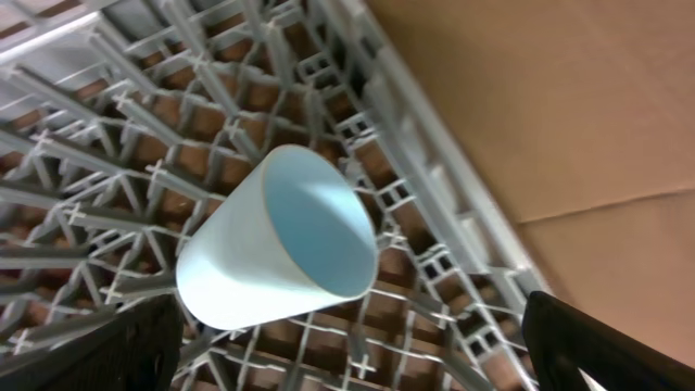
- How far are the tips of the gripper jaws from the cup at (278, 256)? I need it in centimetres.
- Close to 4.5 cm.
